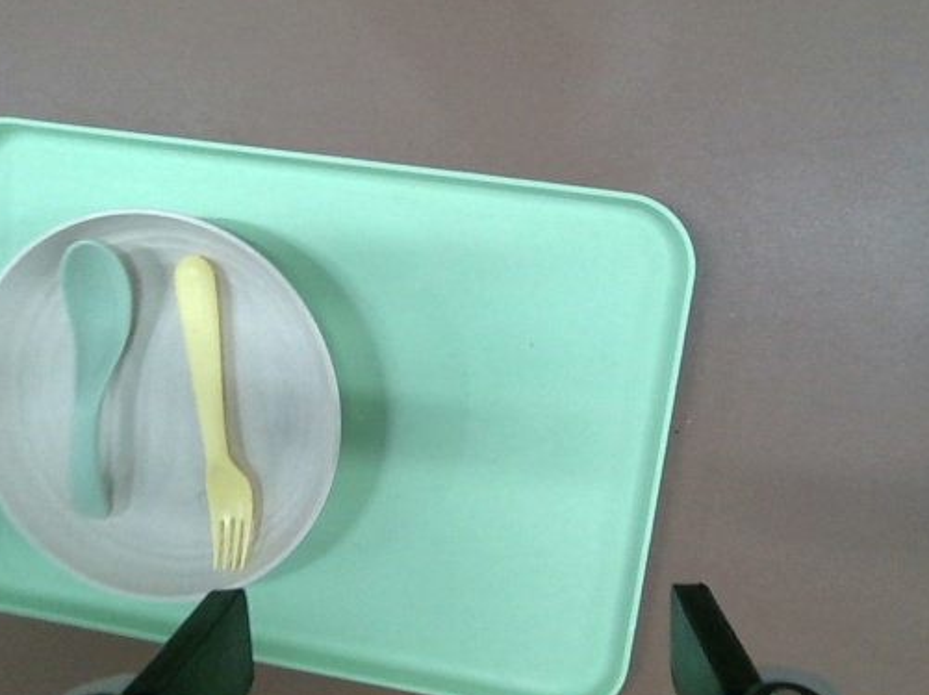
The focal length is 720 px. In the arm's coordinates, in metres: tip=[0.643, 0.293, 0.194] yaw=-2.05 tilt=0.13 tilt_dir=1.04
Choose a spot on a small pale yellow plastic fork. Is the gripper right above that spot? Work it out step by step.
Small pale yellow plastic fork: pixel (230, 492)
Going straight down, the gripper lands at: (536, 416)
Gap right in the picture ≈ -0.157 m
Gap up in the picture ≈ -0.041 m
Picture right, in the arm's axes = (cos(yaw), sin(yaw)) = (cos(-2.05), sin(-2.05)) = (-0.461, -0.887)
Picture up, in the arm's axes = (-sin(yaw), cos(yaw)) = (0.887, -0.461)
Move = gap right × picture right + gap up × picture up = -0.157 × (-0.461, -0.887) + (-0.041) × (0.887, -0.461) = (0.036, 0.158) m
Target = tip + move = (0.643, 0.293) + (0.036, 0.158) = (0.679, 0.451) m
Distance to move = √(0.036² + 0.158²) = 0.162 m
Lined up (within 0.02 m)? 0.162 ≥ 0.02, so no
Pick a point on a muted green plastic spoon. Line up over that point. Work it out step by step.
Muted green plastic spoon: pixel (99, 293)
Going straight down, the gripper lands at: (536, 416)
Gap right in the picture ≈ -0.223 m
Gap up in the picture ≈ 0.062 m
Picture right, in the arm's axes = (cos(yaw), sin(yaw)) = (cos(-2.05), sin(-2.05)) = (-0.461, -0.887)
Picture up, in the arm's axes = (-sin(yaw), cos(yaw)) = (0.887, -0.461)
Move = gap right × picture right + gap up × picture up = -0.223 × (-0.461, -0.887) + 0.062 × (0.887, -0.461) = (0.158, 0.169) m
Target = tip + move = (0.643, 0.293) + (0.158, 0.169) = (0.801, 0.462) m
Distance to move = √(0.158² + 0.169²) = 0.231 m
Already lined up (within 0.02 m)? 0.231 ≥ 0.02, so no
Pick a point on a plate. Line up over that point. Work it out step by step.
Plate: pixel (152, 547)
Going straight down, the gripper lands at: (536, 416)
Gap right in the picture ≈ -0.209 m
Gap up in the picture ≈ -0.076 m
Picture right, in the arm's axes = (cos(yaw), sin(yaw)) = (cos(-2.05), sin(-2.05)) = (-0.461, -0.887)
Picture up, in the arm's axes = (-sin(yaw), cos(yaw)) = (0.887, -0.461)
Move = gap right × picture right + gap up × picture up = -0.209 × (-0.461, -0.887) + (-0.076) × (0.887, -0.461) = (0.029, 0.220) m
Target = tip + move = (0.643, 0.293) + (0.029, 0.220) = (0.672, 0.513) m
Distance to move = √(0.029² + 0.220²) = 0.222 m
Already lined up (within 0.02 m)? 0.222 ≥ 0.02, so no
